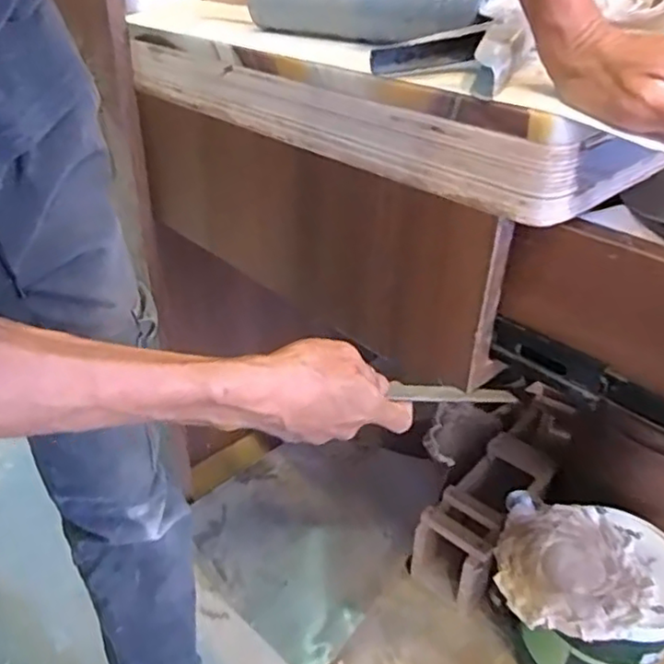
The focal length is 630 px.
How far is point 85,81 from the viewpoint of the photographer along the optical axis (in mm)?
455

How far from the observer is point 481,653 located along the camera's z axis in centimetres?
93.9

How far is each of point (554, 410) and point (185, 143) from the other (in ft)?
2.712

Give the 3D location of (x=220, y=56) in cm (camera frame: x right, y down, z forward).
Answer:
(-10.4, -25.6, 56.8)

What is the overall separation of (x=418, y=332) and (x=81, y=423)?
0.280m

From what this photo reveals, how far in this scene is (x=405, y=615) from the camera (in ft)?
3.213

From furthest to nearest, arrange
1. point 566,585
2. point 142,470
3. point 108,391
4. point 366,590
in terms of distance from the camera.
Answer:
point 366,590 → point 566,585 → point 142,470 → point 108,391

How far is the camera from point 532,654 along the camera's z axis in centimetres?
88.6

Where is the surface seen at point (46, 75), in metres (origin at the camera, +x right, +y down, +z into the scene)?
(-0.205, -0.184, 0.427)

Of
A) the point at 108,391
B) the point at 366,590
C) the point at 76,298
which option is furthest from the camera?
the point at 366,590

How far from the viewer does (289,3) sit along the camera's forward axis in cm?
55.7

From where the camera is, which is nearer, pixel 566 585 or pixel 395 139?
pixel 395 139

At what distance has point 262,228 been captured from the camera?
61.5cm

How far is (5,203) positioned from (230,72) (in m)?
0.246

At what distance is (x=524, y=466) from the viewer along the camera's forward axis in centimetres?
106.7

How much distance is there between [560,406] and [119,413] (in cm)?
97.1

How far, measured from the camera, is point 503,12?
0.457 m

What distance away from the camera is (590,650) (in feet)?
2.592

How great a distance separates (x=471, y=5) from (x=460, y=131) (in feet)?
0.409

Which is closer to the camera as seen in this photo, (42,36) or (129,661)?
(42,36)

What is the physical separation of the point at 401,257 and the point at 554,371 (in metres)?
0.139

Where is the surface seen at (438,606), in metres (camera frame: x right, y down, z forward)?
(0.155, 0.409, 0.994)

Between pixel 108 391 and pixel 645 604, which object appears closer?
pixel 108 391
